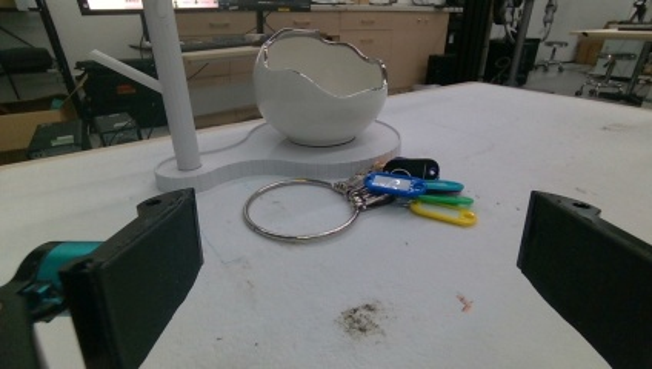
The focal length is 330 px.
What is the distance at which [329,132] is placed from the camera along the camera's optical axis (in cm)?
31.5

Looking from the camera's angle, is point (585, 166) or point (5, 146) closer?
point (585, 166)

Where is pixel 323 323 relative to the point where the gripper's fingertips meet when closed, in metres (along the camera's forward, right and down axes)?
(0.046, -0.011, 0.059)

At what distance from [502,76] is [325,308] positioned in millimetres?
4110

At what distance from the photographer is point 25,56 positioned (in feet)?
6.896

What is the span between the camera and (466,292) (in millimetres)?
178

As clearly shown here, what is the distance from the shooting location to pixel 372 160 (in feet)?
1.023

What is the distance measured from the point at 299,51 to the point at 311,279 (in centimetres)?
26.1

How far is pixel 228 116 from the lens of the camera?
220.6 centimetres

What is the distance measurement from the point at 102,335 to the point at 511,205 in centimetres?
27.6

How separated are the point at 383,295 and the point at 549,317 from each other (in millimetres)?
81

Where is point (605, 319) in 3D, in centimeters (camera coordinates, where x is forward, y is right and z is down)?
(6.3, 5.3, 2.6)

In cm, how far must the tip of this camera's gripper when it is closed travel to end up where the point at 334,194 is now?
16.3

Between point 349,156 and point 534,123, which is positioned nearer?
point 349,156

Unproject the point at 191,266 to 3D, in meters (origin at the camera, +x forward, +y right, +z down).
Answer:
(0.090, -0.037, 0.022)

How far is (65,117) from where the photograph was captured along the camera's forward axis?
1907 millimetres

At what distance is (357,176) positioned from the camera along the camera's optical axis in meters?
0.293

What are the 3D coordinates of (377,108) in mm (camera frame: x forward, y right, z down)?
(325, 50, -74)

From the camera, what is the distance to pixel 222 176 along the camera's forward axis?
0.966ft

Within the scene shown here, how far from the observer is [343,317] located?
164 millimetres

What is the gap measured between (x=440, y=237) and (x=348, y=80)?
224 mm

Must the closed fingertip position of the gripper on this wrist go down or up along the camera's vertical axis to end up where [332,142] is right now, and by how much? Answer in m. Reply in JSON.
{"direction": "up", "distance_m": 0.050}

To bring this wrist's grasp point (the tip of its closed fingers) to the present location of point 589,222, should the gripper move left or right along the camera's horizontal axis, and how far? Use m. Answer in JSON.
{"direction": "right", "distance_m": 0.045}

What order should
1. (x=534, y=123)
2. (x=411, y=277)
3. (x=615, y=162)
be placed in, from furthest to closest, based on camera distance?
1. (x=534, y=123)
2. (x=615, y=162)
3. (x=411, y=277)

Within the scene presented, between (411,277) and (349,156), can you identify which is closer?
(411,277)

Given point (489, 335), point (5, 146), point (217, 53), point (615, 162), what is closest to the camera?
point (489, 335)

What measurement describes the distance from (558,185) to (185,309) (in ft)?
1.016
